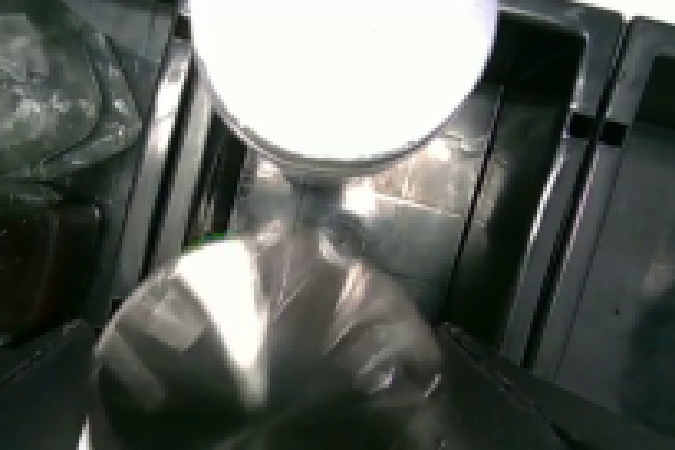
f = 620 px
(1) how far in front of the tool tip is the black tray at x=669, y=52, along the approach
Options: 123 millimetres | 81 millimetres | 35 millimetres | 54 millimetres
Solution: 81 millimetres
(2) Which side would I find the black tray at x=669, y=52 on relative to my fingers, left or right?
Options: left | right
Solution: right
